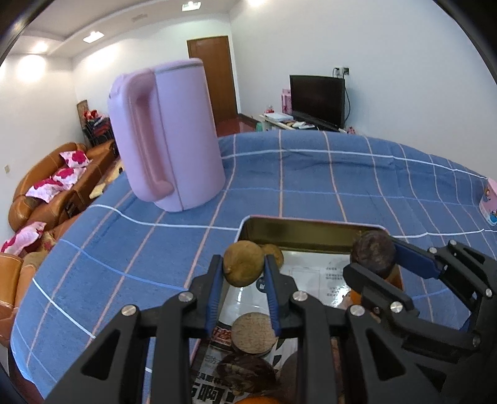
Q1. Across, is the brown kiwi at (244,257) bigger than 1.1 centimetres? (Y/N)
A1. Y

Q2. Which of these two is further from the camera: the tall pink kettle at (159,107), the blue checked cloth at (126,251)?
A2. the blue checked cloth

